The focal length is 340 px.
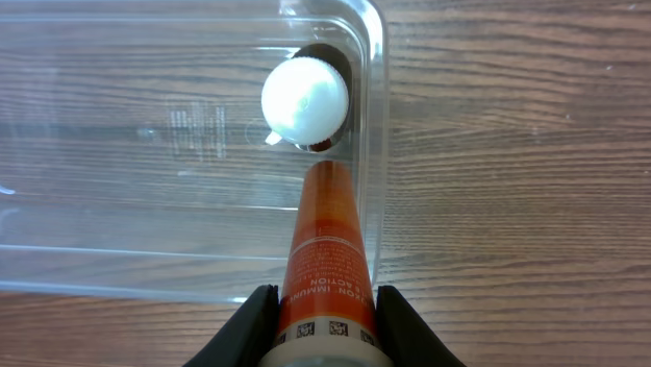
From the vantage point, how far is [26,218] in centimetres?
27.1

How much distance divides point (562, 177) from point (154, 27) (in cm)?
29.4

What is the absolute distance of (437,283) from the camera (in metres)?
0.254

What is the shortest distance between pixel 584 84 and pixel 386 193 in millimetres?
142

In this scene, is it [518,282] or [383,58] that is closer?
[383,58]

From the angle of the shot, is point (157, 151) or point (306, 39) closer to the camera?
point (306, 39)

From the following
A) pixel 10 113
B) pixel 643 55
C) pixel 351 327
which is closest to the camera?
pixel 351 327

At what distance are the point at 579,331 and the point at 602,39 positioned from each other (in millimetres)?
207

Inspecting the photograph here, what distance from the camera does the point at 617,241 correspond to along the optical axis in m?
0.235

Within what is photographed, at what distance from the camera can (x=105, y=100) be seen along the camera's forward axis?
0.787ft

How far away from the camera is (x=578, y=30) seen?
0.670 feet

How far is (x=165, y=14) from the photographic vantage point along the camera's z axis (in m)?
0.222

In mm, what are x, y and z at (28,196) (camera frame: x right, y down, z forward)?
(-236, 10, 265)

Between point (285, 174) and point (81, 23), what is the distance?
174 millimetres

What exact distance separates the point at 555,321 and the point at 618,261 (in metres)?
0.062

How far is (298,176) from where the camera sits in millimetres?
242

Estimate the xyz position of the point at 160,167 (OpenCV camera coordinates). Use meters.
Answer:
(-0.122, -0.012, 0.249)

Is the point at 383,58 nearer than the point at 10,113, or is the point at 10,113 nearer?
the point at 383,58

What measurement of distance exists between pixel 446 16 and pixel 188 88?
17.6 centimetres

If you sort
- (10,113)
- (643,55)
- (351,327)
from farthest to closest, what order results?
(10,113)
(643,55)
(351,327)

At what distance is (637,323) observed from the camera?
0.249 metres

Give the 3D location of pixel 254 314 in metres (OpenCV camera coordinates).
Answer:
(-0.016, 0.029, 0.074)

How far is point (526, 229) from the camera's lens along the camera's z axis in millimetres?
238
